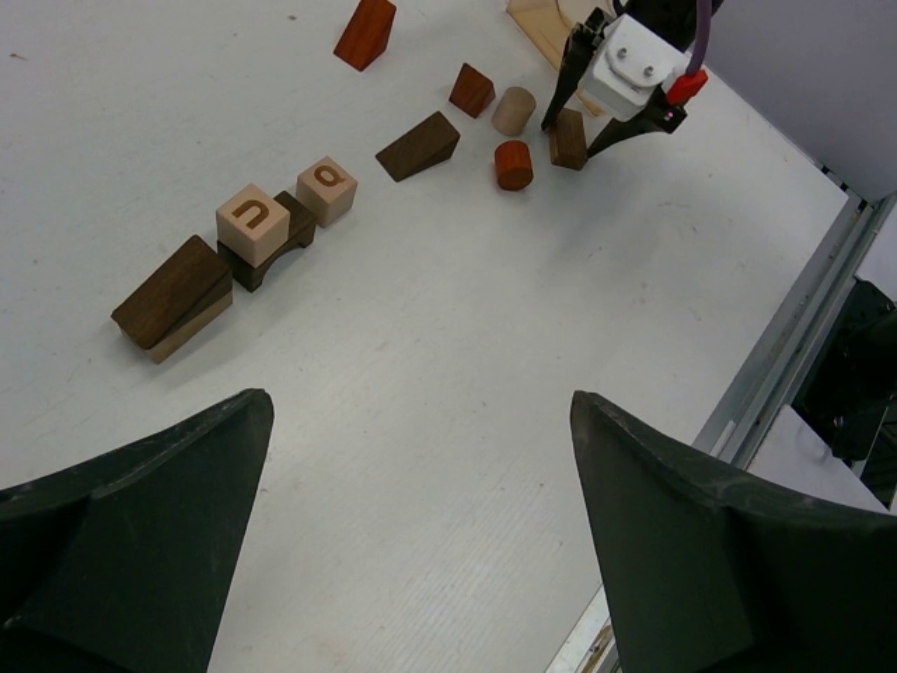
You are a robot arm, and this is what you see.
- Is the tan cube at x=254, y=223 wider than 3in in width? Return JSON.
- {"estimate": false}
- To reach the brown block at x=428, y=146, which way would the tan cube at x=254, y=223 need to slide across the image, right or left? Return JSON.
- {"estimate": "right"}
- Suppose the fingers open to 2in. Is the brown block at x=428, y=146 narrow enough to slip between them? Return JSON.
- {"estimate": true}
